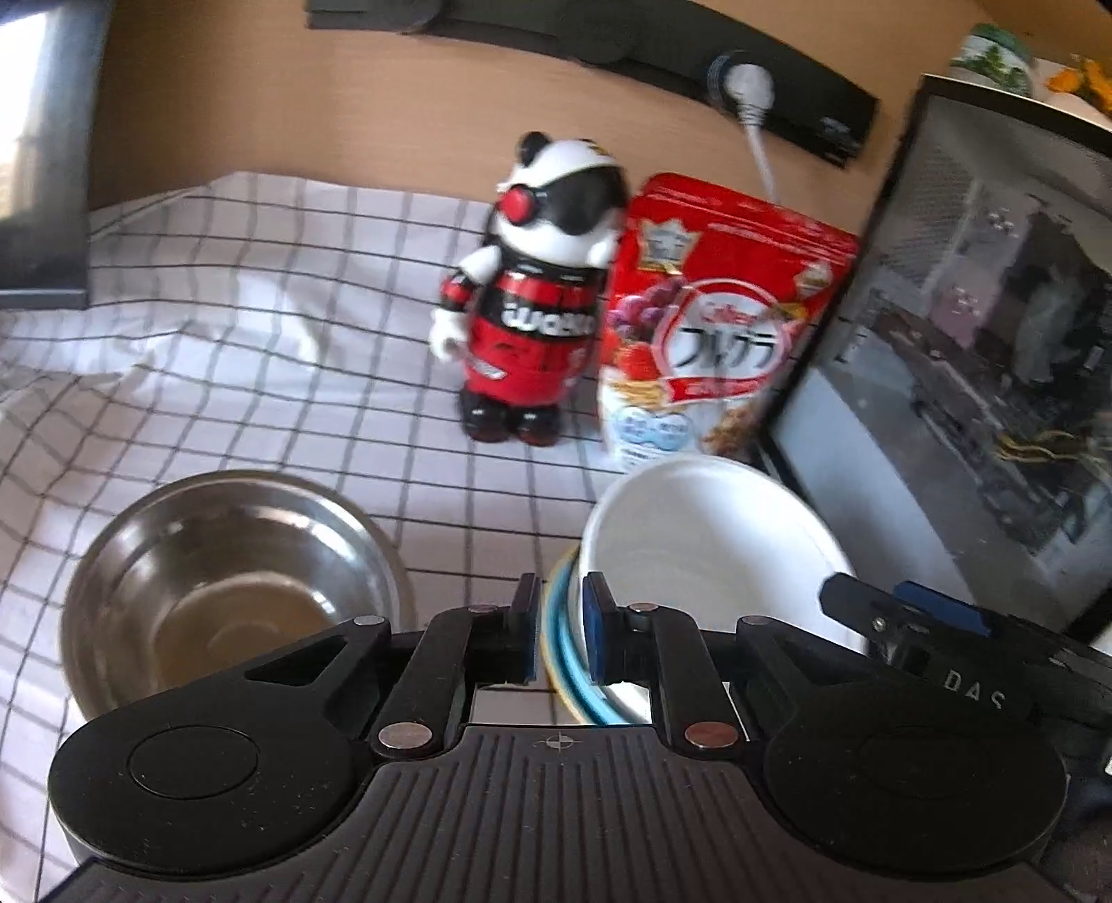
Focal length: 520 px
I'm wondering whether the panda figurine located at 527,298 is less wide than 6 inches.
Yes.
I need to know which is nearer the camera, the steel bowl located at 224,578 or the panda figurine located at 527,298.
steel bowl
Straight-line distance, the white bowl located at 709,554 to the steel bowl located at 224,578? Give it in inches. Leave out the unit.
10.8
